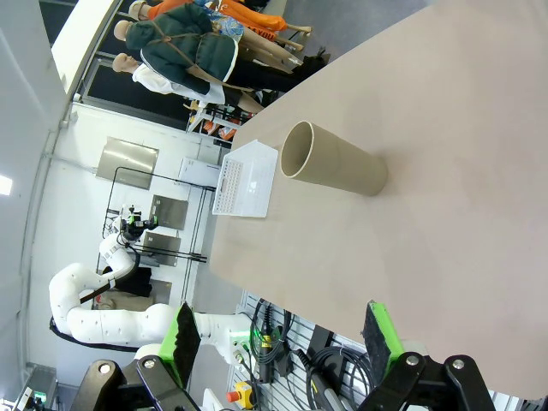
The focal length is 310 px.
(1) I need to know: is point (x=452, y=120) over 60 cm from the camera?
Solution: nope
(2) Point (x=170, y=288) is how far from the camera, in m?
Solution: approx. 4.137 m
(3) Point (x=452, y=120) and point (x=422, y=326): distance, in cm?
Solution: approx. 28.8 cm
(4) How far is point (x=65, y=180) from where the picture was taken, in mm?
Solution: approx. 3491 mm
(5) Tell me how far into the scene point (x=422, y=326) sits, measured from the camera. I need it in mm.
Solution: approx. 363 mm
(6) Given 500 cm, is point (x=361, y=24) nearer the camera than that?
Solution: yep
